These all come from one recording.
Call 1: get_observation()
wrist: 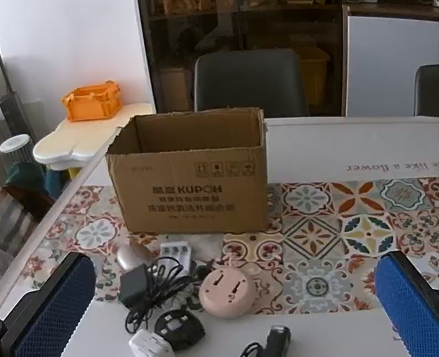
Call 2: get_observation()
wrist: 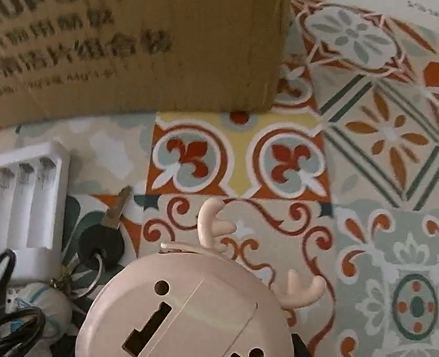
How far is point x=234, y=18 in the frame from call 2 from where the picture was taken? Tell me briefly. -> 11.6 cm, roughly.
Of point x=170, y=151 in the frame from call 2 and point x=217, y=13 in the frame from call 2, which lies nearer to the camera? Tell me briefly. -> Point x=217, y=13 in the frame from call 2 is nearer the lens.
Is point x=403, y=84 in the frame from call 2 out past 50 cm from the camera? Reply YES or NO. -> NO
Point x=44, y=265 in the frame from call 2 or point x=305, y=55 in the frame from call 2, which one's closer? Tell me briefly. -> Closer: point x=44, y=265 in the frame from call 2
